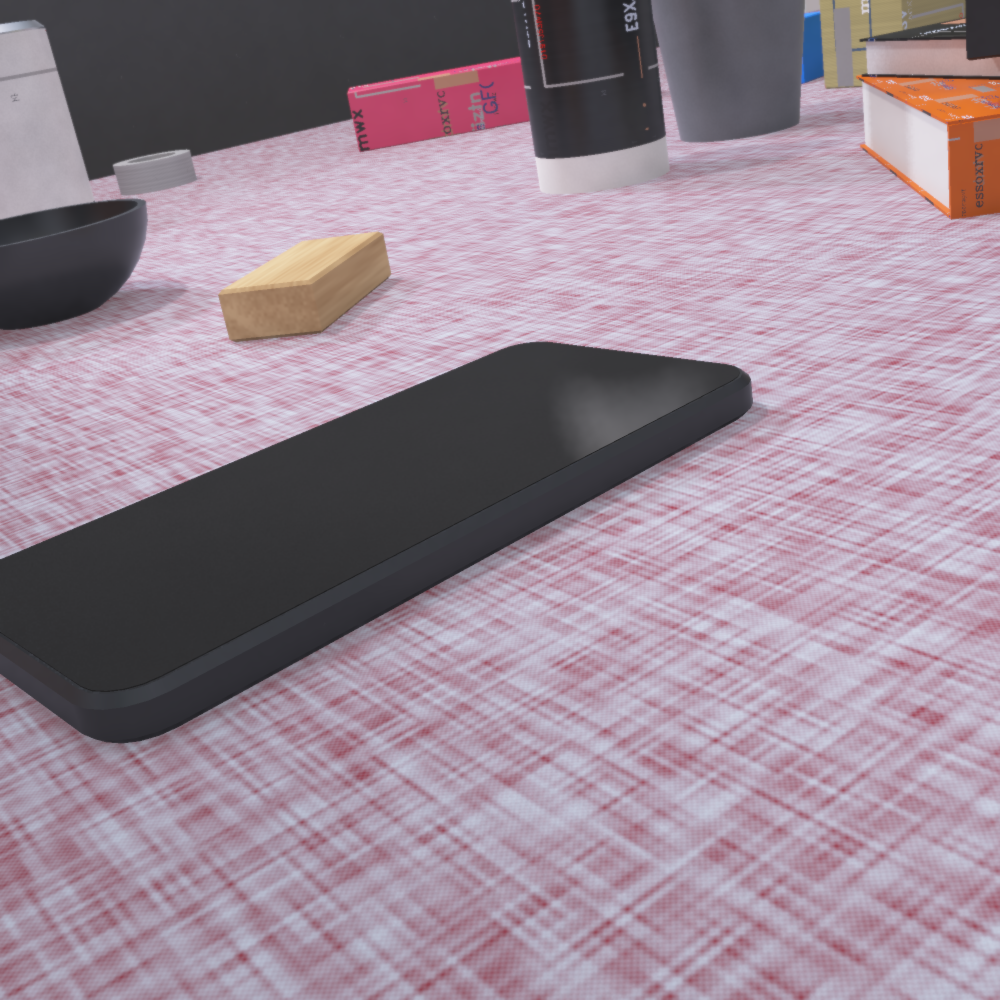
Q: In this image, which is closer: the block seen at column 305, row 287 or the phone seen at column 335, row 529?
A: Going with the phone.
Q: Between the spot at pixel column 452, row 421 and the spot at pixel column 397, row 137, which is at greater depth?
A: the spot at pixel column 397, row 137
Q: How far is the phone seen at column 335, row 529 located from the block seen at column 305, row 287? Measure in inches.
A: That's roughly 6.9 in.
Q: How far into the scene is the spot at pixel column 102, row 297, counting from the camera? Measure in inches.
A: 18.0 in or so.
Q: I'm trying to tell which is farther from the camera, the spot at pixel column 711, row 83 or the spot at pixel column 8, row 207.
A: That would be the spot at pixel column 8, row 207.
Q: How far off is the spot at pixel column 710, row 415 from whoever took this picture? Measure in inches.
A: Approximately 9.4 in.
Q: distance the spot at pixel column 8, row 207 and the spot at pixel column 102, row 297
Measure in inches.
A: Around 10.7 in.
